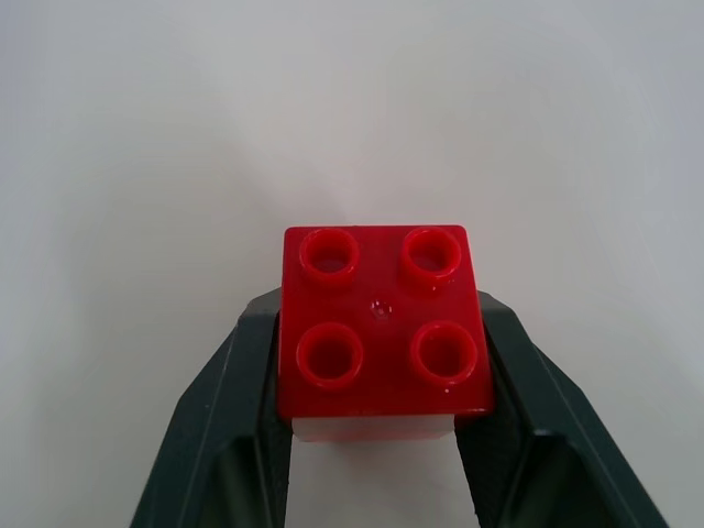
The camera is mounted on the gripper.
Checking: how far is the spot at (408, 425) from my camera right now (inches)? The camera is 2.8 inches from the spot at (408, 425).
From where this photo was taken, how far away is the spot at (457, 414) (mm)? 64 millimetres from the camera.
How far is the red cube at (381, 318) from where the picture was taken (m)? 0.069 metres, roughly.
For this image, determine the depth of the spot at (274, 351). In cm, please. The depth is 6.9 centimetres.
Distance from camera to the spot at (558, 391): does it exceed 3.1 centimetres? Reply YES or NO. YES
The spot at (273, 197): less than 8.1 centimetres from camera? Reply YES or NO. NO
